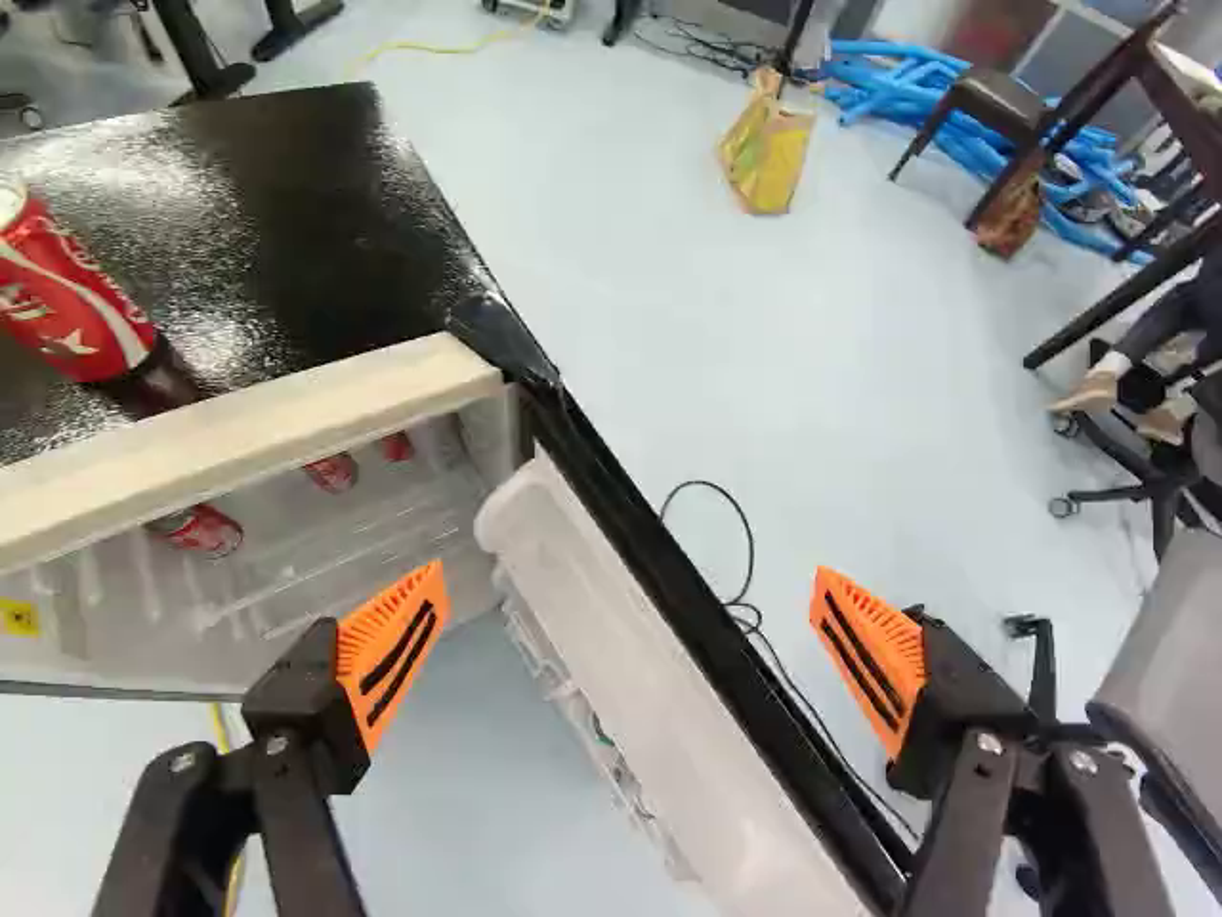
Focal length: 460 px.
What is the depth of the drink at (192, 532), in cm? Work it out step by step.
Physical size ≈ 5.8 cm
Opposite edges: (183, 549), (209, 507)
Size in pixels = √((209 - 183)² + (549 - 507)²) = 49 px
Distance = focal length · physical size / size in pixels = 460 · 5.8 / 49 = 54.4 cm
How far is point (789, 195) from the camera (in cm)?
185.6
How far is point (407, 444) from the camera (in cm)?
66.1
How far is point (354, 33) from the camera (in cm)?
191.5
